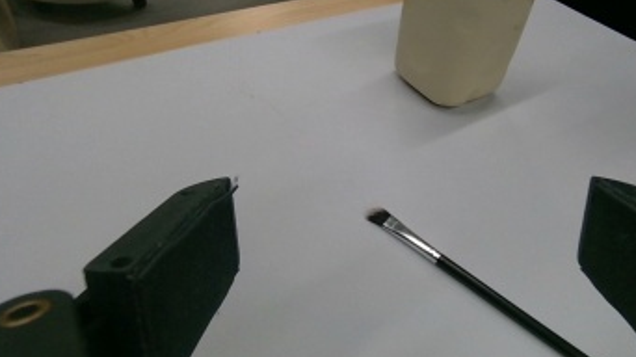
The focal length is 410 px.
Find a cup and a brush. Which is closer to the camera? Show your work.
Cup: pixel (465, 19), depth: about 28.4 cm
Brush: pixel (456, 272), depth: about 23.3 cm
Comparison: 23.3 < 28.4
Closer: brush
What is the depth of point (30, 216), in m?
0.236
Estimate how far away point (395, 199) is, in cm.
27.2
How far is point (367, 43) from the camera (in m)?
0.415
